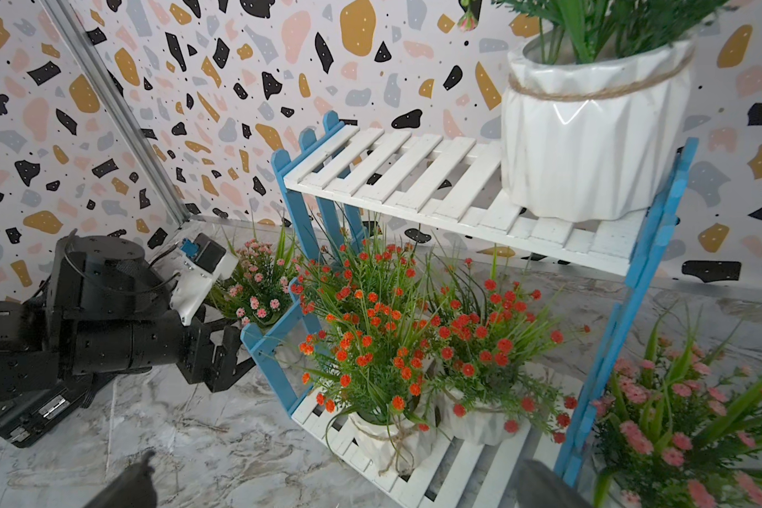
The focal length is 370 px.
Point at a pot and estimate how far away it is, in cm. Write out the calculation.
Pixel: (593, 118)
Endpoints: (596, 219), (598, 61)
Apparent size = √((598 - 596)² + (219 - 61)²) = 158 px
True size ≈ 7.9 cm
Distance = focal length × true size / apparent size = 370 × 7.9 / 158 = 18.5 cm
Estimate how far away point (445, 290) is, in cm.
33.2
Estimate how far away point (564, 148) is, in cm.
19.6
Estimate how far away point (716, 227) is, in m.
0.453
